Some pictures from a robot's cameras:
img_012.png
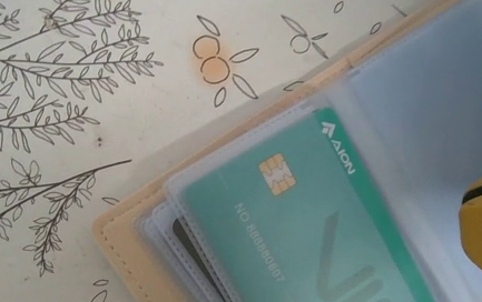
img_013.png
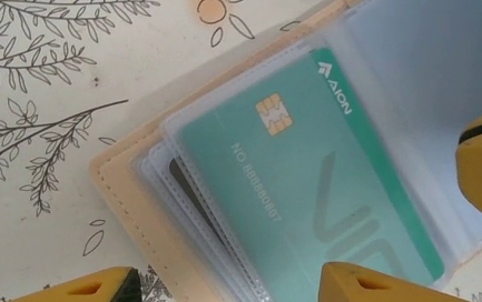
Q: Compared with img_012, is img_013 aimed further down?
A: Yes.
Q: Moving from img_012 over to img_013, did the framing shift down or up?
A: Down.
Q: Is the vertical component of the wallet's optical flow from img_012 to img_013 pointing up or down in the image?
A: Up.
